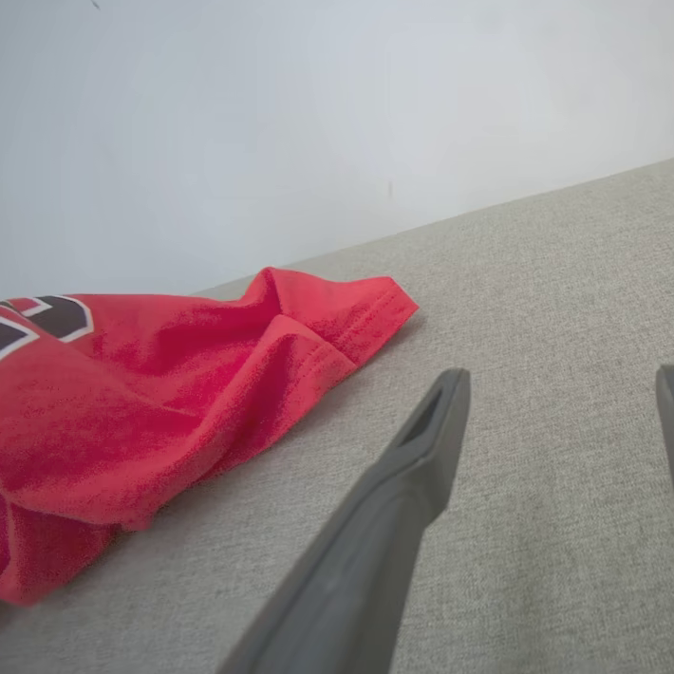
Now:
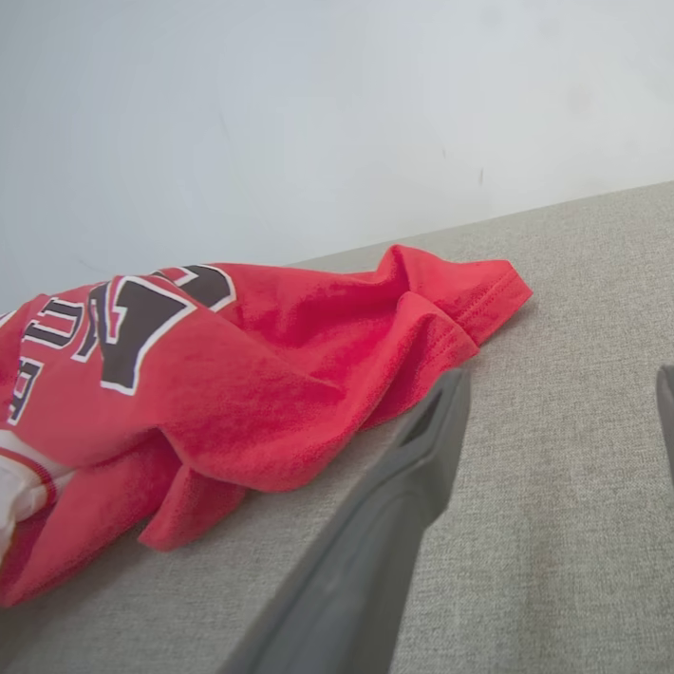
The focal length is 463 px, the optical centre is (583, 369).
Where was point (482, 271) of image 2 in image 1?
[363, 289]
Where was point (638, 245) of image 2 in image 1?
[529, 251]
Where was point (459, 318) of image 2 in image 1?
[338, 338]
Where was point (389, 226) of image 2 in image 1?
[292, 247]
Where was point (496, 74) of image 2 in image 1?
[392, 88]
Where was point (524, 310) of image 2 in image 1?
[411, 325]
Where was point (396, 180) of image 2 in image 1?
[299, 200]
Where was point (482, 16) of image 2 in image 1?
[372, 31]
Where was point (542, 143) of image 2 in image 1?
[447, 155]
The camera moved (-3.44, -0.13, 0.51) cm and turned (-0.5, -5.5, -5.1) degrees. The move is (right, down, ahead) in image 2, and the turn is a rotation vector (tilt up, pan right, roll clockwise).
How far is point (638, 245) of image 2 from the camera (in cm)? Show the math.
Same point in image 1: (529, 251)
Lens distortion: small
Without the rotation = (529, 251) rotated by (0.5, 5.5, 5.1) degrees = (584, 245)
Disparity in x = 584 - 638 = -54 px
Pixels from centre = 584 - 583 = 1 px
Depth = (focal length × move right - pixels from centre × move ahead) / disparity = (463 × (-3.44) - 1 × 0.51) / (-54) = (-1592.72 - 0.51) / (-54) = -1593.23 / (-54) = 29.5 cm
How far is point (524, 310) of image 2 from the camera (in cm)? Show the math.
Same point in image 1: (411, 325)
Lens distortion: small
Without the rotation = (411, 325) rotated by (0.5, 5.5, 5.1) degrees = (464, 310)
Disparity in x = 464 - 524 = -60 px
Pixels from centre = 464 - 583 = -119 px
Depth = (focal length × move right - pixels from centre × move ahead) / disparity = (463 × (-3.44) - (-119) × 0.51) / (-60) = (-1592.72 - (-60.69)) / (-60) = -1532.03 / (-60) = 25.5 cm
